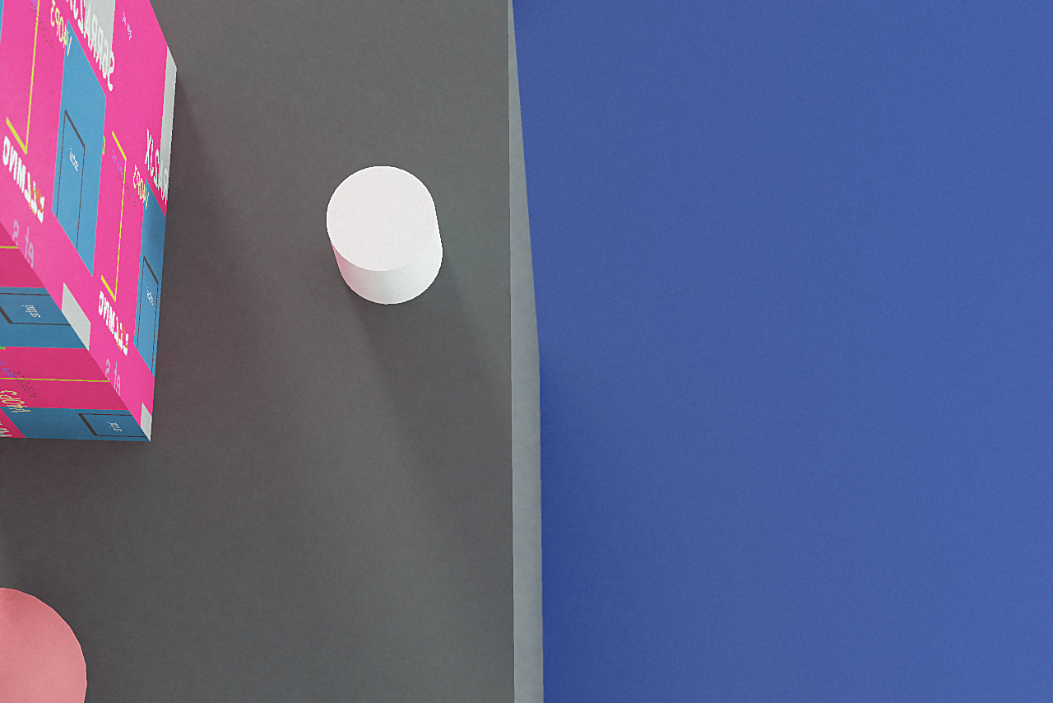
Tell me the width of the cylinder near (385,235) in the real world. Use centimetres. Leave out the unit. 2.3
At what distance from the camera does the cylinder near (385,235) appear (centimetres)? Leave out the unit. 61.9
